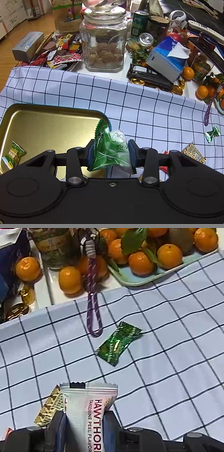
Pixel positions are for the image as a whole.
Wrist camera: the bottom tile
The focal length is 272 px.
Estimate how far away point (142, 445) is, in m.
0.08
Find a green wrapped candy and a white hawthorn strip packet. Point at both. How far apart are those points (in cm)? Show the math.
Green wrapped candy: at (118, 343), depth ≈ 32.9 cm
White hawthorn strip packet: at (90, 432), depth ≈ 12.4 cm
Difference in the image plane ≈ 6.1 cm
Depth difference = 32.9 − 12.4 = 20.5 cm
Total distance = √(difference in the image plane² + depth difference²) = √(6.1² + 20.5²) = 21.4 cm
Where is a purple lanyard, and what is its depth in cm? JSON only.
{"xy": [93, 302], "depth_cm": 37.7}
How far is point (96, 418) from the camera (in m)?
0.13
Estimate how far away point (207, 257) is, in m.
0.37
